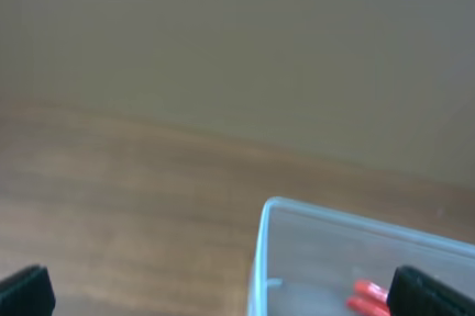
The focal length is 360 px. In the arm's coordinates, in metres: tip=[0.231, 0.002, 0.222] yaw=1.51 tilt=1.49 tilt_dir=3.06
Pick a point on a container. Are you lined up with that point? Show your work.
Container: at (258, 278)
Going straight down, the gripper lands: below the image
Gap right in the image ≈ 0.059 m
Gap up in the image ≈ 0.125 m
Image right, in the arm's axes = (cos(yaw), sin(yaw)) = (cos(1.51), sin(1.51)) = (0.061, 0.998)
Image up, in the arm's axes = (-sin(yaw), cos(yaw)) = (-0.998, 0.061)
Move = gap right × image right + gap up × image up = 0.059 × (0.061, 0.998) + 0.125 × (-0.998, 0.061) = (-0.121, 0.067) m
Target = tip + move = (0.231, 0.002) + (-0.121, 0.067) = (0.110, 0.069) m
Distance to move = √((-0.121)² + 0.067²) = 0.138 m
Lined up (within 0.02 m)? 0.138 ≥ 0.02, so no
